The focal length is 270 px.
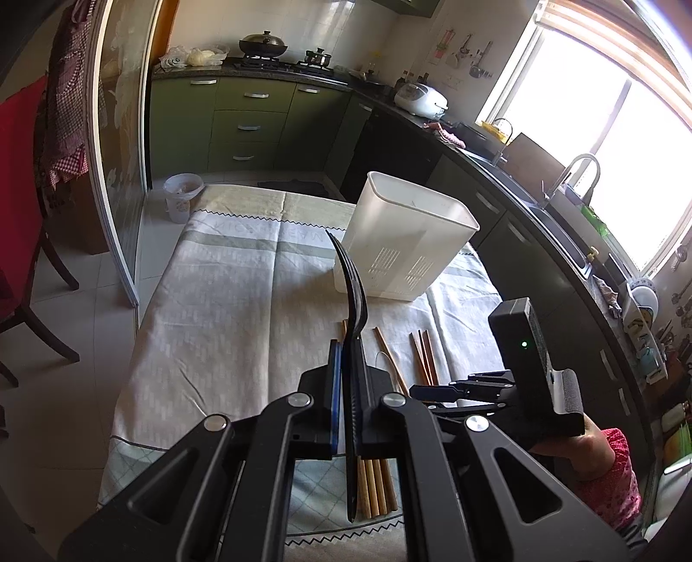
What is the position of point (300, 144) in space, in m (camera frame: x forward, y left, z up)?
(1.638, 0.295, 0.955)

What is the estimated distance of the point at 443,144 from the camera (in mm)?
1005

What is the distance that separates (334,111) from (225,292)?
5.470 feet

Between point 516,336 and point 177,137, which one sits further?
point 177,137

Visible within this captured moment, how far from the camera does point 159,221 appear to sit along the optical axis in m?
1.21

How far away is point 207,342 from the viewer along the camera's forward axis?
25.7 centimetres

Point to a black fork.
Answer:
(353, 298)

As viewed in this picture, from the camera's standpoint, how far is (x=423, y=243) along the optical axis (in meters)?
0.30

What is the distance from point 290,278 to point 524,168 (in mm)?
1433

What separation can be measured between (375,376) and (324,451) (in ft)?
0.12

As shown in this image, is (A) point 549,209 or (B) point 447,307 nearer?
(B) point 447,307

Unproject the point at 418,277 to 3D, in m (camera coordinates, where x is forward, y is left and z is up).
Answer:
(0.349, -0.100, 0.008)

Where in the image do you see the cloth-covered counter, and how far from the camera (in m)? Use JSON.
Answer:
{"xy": [225, 302], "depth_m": 0.295}

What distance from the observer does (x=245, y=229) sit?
15.02 inches

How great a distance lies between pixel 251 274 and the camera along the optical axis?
33.4 centimetres

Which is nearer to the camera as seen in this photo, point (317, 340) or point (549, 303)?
point (317, 340)

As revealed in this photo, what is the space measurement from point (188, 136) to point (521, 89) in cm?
209.3

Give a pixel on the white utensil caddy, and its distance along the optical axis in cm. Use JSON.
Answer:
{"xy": [407, 237], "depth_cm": 28.9}

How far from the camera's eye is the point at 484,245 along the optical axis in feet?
3.15

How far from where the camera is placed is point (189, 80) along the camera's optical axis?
0.92m
